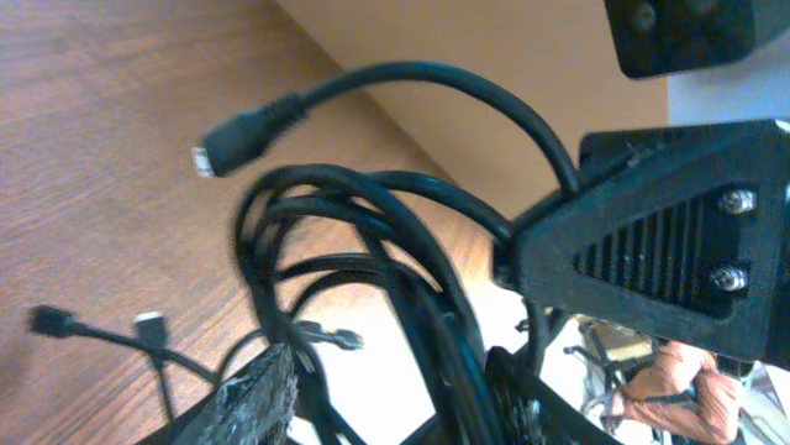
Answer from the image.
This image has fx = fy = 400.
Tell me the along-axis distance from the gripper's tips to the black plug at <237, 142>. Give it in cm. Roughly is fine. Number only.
4
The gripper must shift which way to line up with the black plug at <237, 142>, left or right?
left
